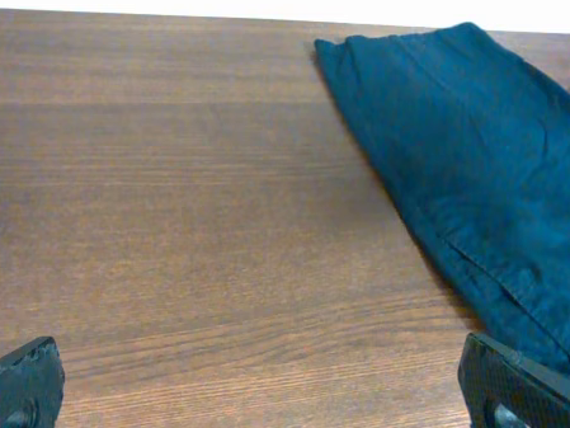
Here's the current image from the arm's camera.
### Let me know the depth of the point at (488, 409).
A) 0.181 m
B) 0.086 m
B)

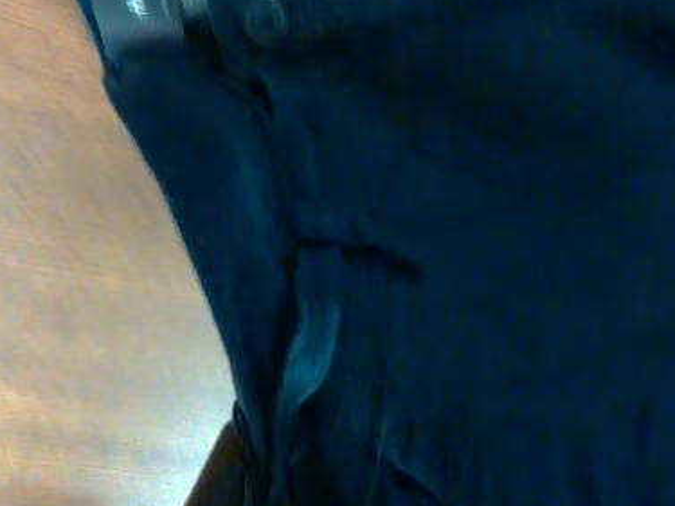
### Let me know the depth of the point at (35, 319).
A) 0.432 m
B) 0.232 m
B)

